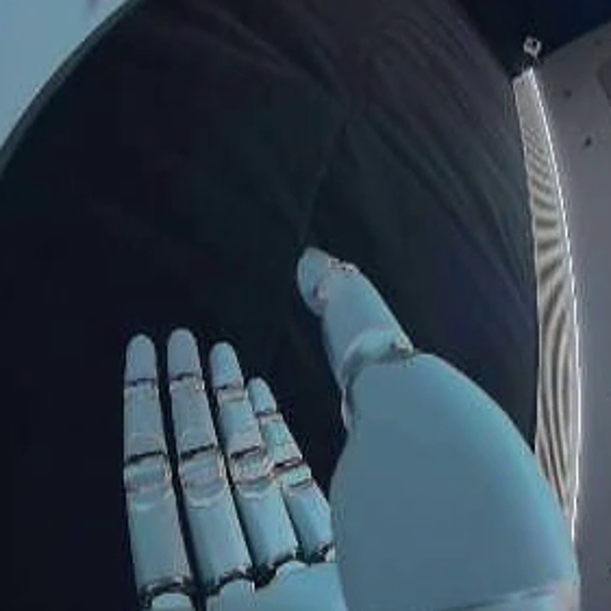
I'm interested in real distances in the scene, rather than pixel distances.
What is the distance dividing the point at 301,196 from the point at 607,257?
1.672 meters

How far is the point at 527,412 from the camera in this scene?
1.067m

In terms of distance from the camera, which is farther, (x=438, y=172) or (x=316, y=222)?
(x=438, y=172)

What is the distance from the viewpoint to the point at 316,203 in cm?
70.1

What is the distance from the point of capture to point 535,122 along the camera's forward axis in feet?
5.155

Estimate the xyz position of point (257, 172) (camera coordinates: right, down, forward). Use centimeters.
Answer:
(-11.0, -23.8, 64.0)

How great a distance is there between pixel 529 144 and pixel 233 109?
200.6cm

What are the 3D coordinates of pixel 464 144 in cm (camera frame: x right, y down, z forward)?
(66.1, -60.5, 111.6)

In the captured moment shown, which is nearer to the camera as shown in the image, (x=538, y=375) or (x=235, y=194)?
(x=235, y=194)

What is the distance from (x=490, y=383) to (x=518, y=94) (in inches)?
80.75

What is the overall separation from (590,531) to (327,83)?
74.63 inches

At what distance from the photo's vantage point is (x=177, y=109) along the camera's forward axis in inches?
22.47

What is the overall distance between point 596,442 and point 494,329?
2.663 feet

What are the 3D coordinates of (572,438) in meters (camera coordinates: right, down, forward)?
(1.359, 0.477, 0.995)

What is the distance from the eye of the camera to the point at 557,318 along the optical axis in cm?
118.8

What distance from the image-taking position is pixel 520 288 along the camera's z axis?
118.8 cm

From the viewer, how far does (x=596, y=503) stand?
2.580ft

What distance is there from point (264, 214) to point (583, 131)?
214.2 cm

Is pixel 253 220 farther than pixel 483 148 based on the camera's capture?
No

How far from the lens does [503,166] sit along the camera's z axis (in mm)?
1314

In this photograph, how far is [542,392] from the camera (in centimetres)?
110.2
